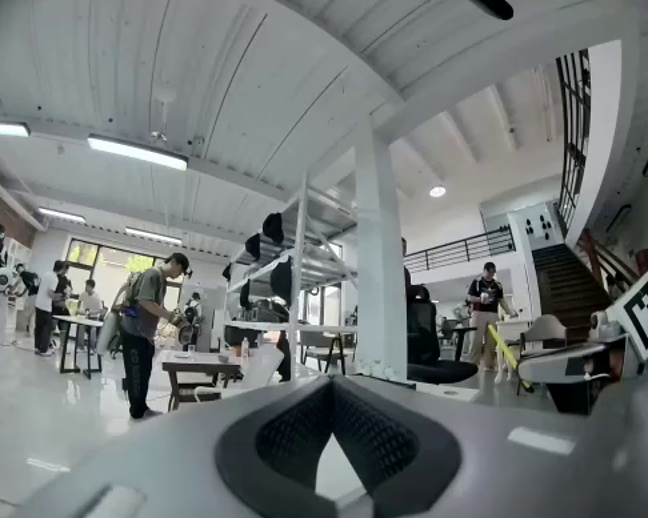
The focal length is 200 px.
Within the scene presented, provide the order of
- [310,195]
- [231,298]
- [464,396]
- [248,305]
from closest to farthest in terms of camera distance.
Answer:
[464,396] → [310,195] → [248,305] → [231,298]

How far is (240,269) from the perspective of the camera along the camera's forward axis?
2741 mm

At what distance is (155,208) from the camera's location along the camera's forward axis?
3.138 m

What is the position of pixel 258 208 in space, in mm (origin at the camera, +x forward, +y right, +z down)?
(3456, -1159, -902)

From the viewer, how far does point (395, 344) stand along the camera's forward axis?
1.104m

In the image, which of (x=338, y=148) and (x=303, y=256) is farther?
(x=338, y=148)

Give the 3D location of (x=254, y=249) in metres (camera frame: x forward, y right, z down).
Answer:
(1.743, -0.619, -0.088)

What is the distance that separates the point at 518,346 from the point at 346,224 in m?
2.689

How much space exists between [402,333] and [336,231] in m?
1.096

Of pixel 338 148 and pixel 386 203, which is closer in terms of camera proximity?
pixel 386 203

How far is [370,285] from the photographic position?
1246 mm

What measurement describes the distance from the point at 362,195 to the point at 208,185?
98.11 inches

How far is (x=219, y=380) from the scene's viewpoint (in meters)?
1.918

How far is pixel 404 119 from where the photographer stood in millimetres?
1558

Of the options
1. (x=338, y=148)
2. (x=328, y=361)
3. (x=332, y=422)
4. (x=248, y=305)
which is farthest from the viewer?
(x=338, y=148)

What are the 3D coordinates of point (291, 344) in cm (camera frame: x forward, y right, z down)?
(97.2, -17.2, 43.7)

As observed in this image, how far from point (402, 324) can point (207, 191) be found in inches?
129.65

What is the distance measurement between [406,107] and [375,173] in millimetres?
717

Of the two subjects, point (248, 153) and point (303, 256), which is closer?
point (303, 256)

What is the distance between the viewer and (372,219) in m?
1.384

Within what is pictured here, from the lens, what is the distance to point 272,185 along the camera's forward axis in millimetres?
2863

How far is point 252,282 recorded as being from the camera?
1.984 metres

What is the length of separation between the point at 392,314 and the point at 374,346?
0.742 ft
